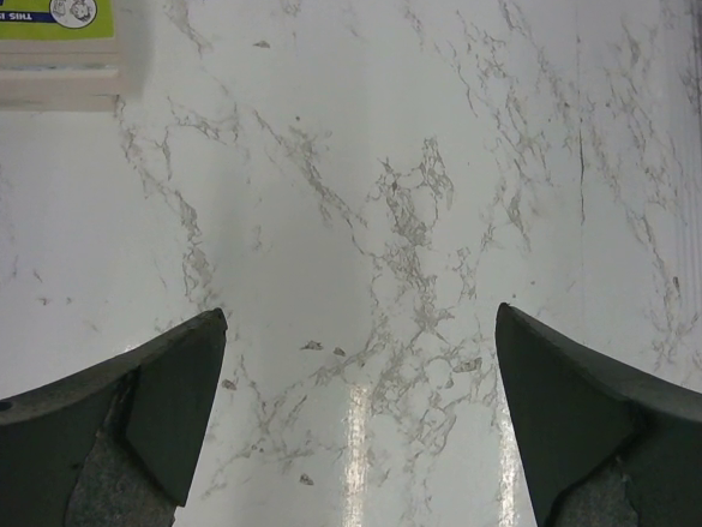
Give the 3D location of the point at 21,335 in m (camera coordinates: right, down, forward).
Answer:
(-0.201, 0.044, 0.289)

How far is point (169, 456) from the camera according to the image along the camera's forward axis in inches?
4.27

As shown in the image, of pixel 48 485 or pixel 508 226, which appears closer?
pixel 48 485

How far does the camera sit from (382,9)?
15.22 inches

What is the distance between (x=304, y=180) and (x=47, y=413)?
29.2 cm

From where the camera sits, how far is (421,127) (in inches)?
15.09

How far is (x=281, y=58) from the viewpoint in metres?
0.36

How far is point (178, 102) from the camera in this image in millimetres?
332

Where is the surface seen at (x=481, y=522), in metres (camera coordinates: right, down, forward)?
(0.100, 0.199, 0.357)

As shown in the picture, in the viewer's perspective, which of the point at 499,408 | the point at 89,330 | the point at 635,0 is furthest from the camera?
the point at 635,0

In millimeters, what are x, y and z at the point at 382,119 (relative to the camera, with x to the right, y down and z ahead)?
(25, -115, 374)

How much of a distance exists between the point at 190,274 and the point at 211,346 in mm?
196

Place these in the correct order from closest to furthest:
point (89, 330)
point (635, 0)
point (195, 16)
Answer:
point (89, 330) < point (195, 16) < point (635, 0)

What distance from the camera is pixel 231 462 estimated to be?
0.31 m

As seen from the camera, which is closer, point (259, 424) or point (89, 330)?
point (89, 330)

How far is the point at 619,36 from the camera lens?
45.9 cm

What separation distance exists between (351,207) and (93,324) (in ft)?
0.63

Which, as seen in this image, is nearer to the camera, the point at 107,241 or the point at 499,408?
the point at 107,241

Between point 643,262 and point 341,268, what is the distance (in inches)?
11.58

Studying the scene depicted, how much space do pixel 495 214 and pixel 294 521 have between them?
279 millimetres

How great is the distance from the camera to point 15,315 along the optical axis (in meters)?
0.29

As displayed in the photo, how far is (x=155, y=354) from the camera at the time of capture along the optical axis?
0.343 feet

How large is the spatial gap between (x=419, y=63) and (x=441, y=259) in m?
0.17
